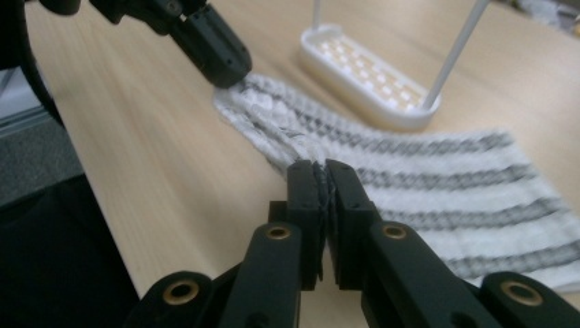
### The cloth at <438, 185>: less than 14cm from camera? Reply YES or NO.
NO.

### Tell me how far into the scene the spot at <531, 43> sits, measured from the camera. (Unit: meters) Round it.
~0.39m.

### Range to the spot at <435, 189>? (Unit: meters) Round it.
~0.23m.

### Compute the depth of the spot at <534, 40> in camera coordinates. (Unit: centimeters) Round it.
~39cm.

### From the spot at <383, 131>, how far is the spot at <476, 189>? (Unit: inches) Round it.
~3in.

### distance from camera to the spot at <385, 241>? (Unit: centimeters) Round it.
~7cm.

